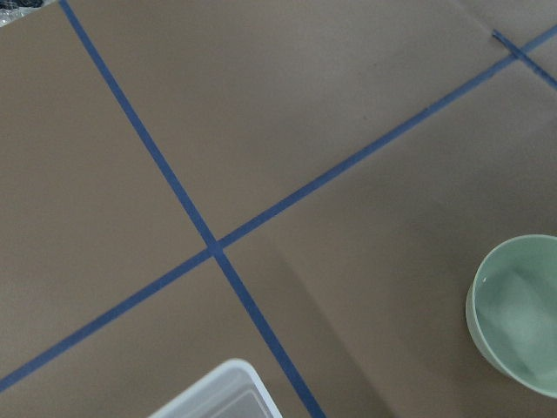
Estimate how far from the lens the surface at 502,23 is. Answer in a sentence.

Measured from the camera, the surface at 502,23 is 47.1 cm away.

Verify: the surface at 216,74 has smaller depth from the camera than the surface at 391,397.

no

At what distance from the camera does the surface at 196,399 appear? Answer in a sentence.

The picture puts the surface at 196,399 at a depth of 30.5 cm.

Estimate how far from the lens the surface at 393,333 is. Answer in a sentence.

The range from the camera to the surface at 393,333 is 34.3 cm.

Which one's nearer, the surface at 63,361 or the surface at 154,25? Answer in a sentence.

Of the surface at 63,361 and the surface at 154,25, the shallower in depth is the surface at 63,361.

